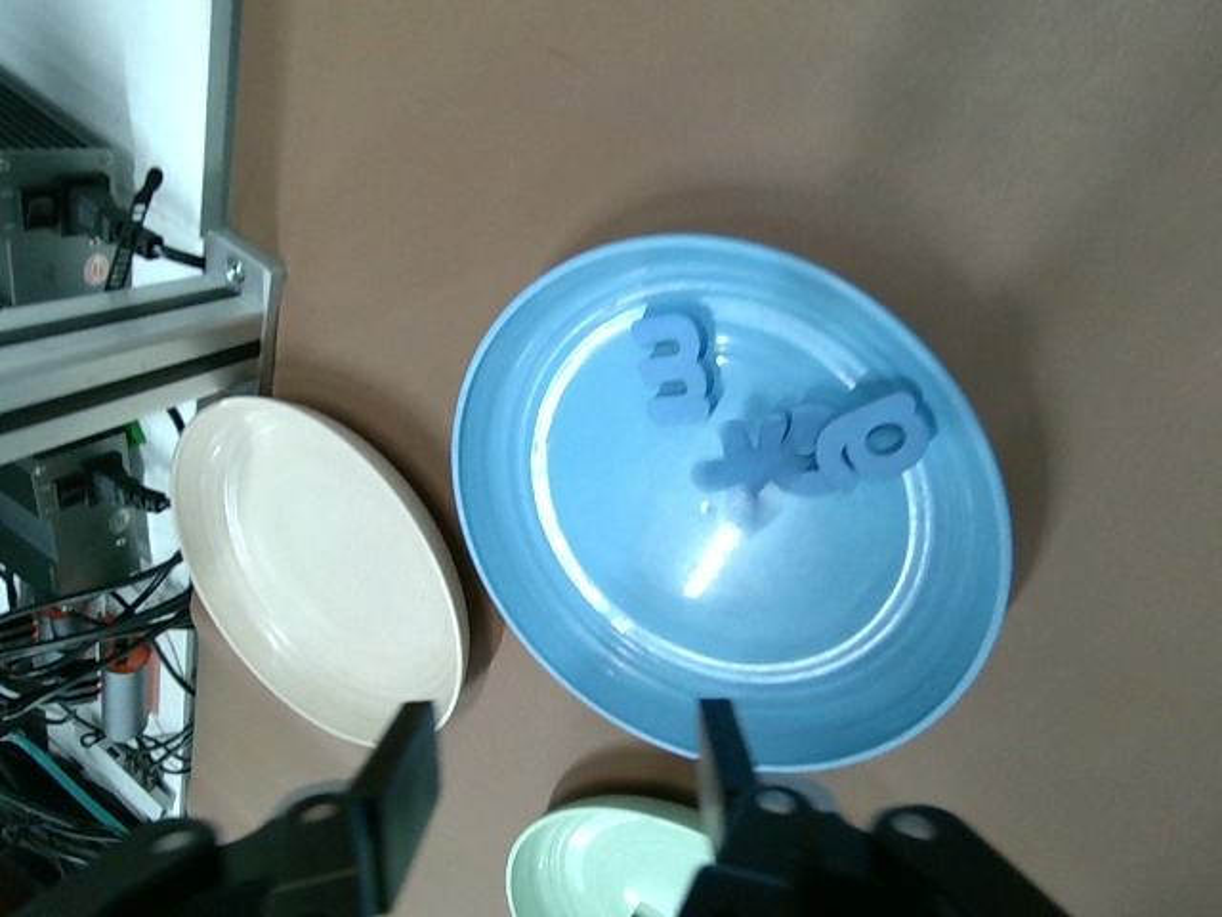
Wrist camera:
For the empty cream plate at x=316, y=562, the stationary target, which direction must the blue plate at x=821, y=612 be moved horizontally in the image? Left.
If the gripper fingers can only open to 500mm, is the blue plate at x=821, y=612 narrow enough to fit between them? Yes.
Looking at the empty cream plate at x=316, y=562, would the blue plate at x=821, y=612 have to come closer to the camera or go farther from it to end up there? Farther.
